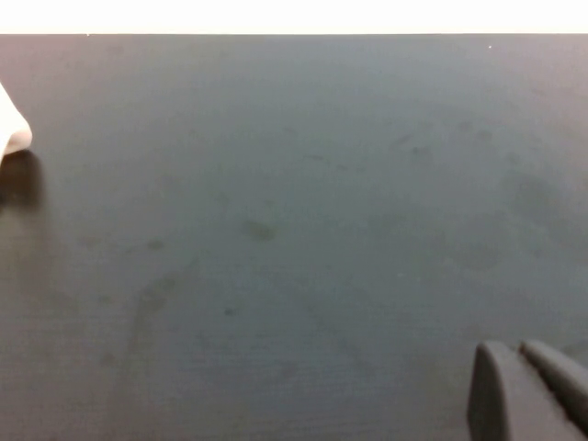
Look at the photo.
**Estimate the distance between the camera and the spot at pixel [229, 423]. (Unit: cm)**
24.4

**How much distance lies between the spot at pixel [340, 371] and the spot at pixel [229, 423], point to point? (Unit: cm)**
5.7

**what is distance of the spot at pixel [493, 231] to the camera
(Unit: cm)**
34.1

**Estimate the distance that separates the spot at pixel [493, 231] and the spot at pixel [438, 224]. (Unit: cm)**
3.3

**the depth at the spot at pixel [134, 53]? (Unit: cm)**
50.2

**Guess how far the spot at pixel [340, 371] is from the lens. (Unit: cm)**
26.4

